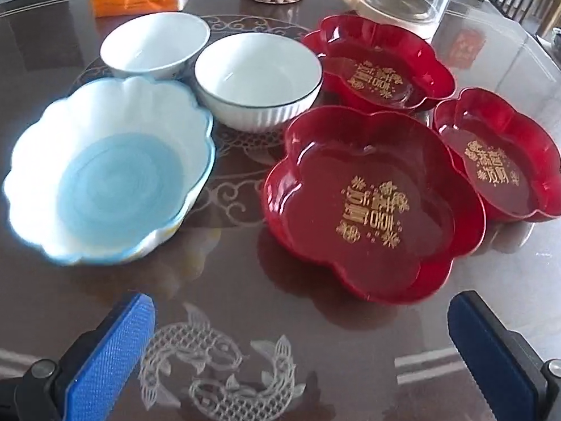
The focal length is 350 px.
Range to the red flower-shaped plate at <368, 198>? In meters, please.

approx. 0.290 m

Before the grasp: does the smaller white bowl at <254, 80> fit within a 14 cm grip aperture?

yes

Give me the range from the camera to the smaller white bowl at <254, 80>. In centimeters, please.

approx. 32.0 cm

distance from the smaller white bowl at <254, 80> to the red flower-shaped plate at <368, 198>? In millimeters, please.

approx. 153 mm

